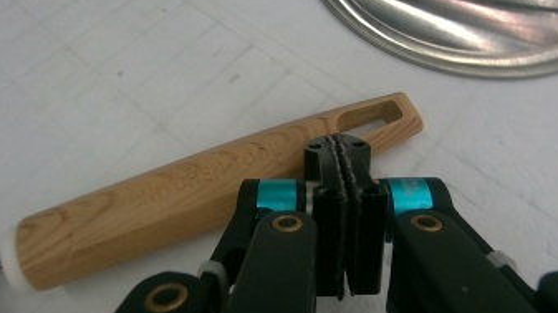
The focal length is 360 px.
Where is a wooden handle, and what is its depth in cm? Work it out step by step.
Location: (196, 191)
Opposite edges: (4, 266), (417, 113)
Size in pixels = √((417 - 4)² + (266 - 113)²) = 440 px
Actual size ≈ 12.4 cm
Distance = focal length × actual size / size in pixels = 360 × 12.4 / 440 = 10.1 cm
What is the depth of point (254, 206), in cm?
7.7
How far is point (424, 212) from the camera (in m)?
0.07
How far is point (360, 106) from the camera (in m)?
0.11
